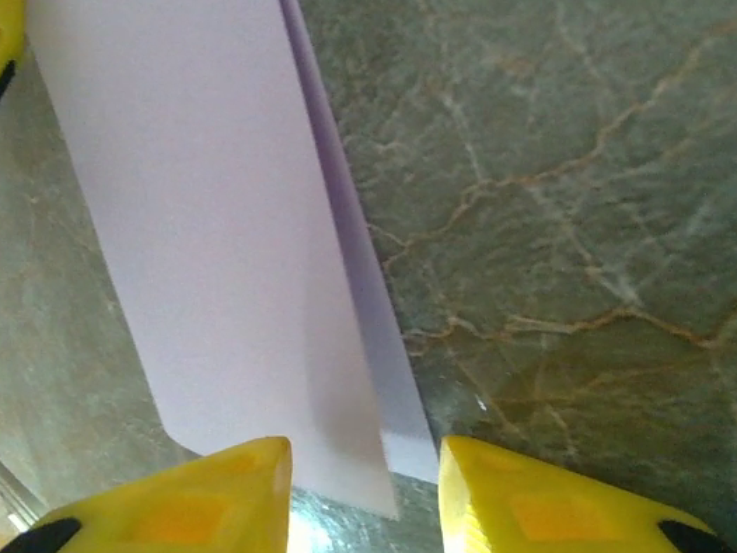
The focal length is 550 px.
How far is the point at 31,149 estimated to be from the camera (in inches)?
6.71

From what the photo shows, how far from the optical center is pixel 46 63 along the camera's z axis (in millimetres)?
140

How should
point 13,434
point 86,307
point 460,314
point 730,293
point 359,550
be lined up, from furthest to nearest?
point 13,434
point 86,307
point 359,550
point 460,314
point 730,293

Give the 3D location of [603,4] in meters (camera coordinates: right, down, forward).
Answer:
(0.023, -0.027, 0.053)

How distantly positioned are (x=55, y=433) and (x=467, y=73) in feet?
1.071

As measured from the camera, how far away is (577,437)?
0.249 feet

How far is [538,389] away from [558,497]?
14 millimetres

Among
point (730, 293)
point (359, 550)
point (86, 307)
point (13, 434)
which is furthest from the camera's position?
point (13, 434)

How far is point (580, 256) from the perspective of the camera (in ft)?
0.215

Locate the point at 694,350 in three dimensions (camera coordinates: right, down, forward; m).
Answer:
(0.036, 0.008, 0.061)

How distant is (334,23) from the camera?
76 millimetres

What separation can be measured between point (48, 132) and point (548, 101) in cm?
15.0

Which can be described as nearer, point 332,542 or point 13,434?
point 332,542

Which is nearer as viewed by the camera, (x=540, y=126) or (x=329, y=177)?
(x=540, y=126)

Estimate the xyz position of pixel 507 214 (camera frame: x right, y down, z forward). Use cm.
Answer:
(1.8, -0.8, 7.0)

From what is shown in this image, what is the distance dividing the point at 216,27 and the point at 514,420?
0.265 feet

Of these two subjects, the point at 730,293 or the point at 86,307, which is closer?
the point at 730,293

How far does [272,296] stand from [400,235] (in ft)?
0.127

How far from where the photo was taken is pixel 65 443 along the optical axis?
30.0 cm

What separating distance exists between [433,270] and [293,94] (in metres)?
0.036

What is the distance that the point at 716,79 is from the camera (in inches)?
1.96

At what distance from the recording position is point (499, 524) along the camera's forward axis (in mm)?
65

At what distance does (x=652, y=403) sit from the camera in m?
0.067
